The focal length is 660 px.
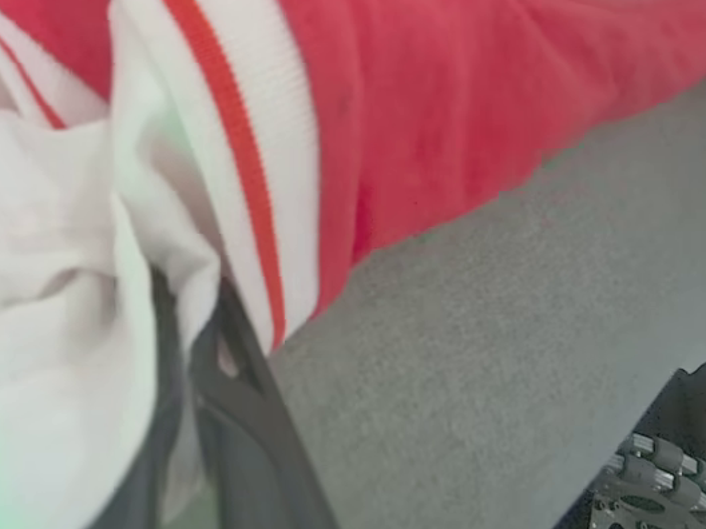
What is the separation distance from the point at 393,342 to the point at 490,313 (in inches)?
1.15

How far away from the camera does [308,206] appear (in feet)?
0.305

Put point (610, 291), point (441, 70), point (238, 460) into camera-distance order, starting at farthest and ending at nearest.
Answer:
point (610, 291) → point (441, 70) → point (238, 460)

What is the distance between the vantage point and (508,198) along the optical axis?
0.163 meters

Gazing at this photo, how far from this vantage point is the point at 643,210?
20.2 cm

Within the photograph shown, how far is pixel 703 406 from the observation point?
698 mm

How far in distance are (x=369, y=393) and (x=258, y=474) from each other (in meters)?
0.066

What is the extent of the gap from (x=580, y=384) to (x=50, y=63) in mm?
141

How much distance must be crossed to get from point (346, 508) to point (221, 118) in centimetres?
7.9

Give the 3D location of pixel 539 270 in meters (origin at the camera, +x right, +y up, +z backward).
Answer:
(0.042, -0.001, -0.168)

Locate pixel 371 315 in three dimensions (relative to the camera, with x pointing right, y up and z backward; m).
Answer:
(0.003, -0.010, -0.132)

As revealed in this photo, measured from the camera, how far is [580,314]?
0.579 feet

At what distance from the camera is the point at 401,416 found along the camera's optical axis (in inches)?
5.36

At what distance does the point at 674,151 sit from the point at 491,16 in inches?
4.54

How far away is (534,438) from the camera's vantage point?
161 millimetres

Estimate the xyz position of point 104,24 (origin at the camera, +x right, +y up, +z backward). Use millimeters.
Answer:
(-37, 36, -92)

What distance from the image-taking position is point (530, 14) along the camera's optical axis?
13.7cm

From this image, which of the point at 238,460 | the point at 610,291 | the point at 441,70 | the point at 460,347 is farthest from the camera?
the point at 610,291

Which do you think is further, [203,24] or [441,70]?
[441,70]

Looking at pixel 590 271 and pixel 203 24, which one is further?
pixel 590 271

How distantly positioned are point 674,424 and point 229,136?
715 mm

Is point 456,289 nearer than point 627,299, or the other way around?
point 456,289

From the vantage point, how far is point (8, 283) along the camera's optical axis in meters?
0.078
